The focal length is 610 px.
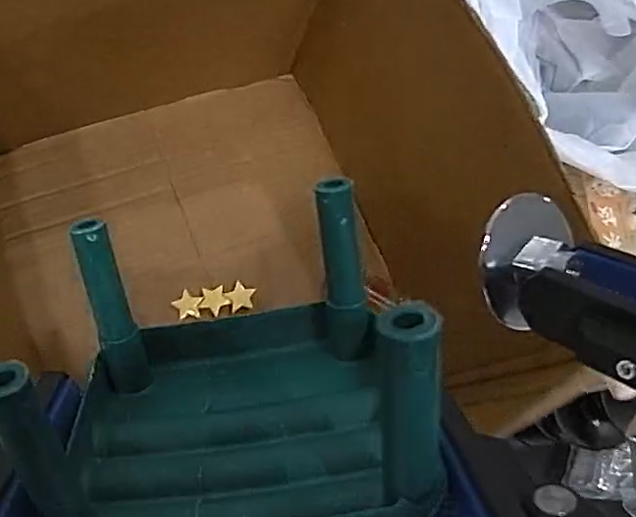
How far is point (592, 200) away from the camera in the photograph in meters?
0.508

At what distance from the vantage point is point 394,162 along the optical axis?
1.328ft

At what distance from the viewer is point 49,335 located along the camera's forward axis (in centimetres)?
37.5

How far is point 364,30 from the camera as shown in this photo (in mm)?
374

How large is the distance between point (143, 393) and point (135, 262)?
0.993 feet

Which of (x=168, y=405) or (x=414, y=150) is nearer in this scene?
(x=168, y=405)

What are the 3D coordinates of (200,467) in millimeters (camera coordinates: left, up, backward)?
(19, -35, -95)

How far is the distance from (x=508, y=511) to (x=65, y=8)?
12.88 inches

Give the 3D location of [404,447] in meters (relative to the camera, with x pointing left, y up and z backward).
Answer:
(-0.012, -0.026, -0.079)

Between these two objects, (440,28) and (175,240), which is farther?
(175,240)

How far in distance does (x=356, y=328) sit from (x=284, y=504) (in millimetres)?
48

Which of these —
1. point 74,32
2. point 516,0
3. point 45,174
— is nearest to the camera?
point 74,32

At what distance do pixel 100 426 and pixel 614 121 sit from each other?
53.3 centimetres

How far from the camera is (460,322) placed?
390 millimetres

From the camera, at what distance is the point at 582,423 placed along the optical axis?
1.275ft

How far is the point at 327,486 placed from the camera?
85 mm

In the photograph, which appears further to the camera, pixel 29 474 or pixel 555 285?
pixel 555 285

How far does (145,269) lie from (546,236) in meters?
0.305

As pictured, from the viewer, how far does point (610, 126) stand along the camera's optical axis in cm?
50.4

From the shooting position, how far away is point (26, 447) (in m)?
0.074

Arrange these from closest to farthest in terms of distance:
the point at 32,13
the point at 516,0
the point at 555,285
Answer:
the point at 555,285, the point at 32,13, the point at 516,0

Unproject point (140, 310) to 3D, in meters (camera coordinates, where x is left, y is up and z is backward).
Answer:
(0.120, -0.036, -0.399)

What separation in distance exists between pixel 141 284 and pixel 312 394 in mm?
314
